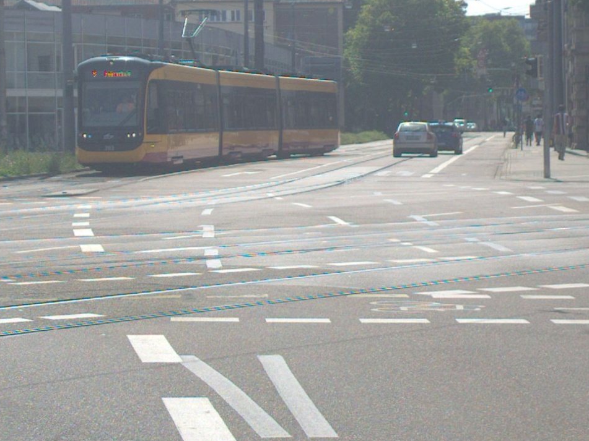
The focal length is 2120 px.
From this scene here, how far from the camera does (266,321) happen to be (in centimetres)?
1546

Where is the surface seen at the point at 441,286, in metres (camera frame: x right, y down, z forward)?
(1.26, 0.56, 18.25)

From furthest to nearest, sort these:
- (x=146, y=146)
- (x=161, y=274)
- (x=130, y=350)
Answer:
(x=146, y=146)
(x=161, y=274)
(x=130, y=350)

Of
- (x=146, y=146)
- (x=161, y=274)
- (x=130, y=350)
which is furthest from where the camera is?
(x=146, y=146)

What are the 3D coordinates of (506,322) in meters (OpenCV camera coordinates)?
(1.55, 0.74, 15.63)

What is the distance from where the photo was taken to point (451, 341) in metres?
14.3

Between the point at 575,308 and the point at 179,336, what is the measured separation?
3692 millimetres

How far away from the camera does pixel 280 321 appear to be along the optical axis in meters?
15.5

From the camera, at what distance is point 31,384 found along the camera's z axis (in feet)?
38.8

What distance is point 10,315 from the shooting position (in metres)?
15.9

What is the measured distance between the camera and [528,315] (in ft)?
52.9

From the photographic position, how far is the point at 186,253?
74.8ft

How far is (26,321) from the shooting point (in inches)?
602

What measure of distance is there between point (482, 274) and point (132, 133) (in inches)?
1635

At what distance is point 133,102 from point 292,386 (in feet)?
166

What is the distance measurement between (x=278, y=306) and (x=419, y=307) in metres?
1.09

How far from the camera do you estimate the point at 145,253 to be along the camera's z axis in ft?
75.1

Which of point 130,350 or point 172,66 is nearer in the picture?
point 130,350

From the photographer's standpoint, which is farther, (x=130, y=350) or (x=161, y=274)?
(x=161, y=274)

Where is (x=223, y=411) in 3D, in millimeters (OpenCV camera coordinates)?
(-371, 993, 11129)

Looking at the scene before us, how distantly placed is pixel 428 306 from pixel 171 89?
45.7 metres

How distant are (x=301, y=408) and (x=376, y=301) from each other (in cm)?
591
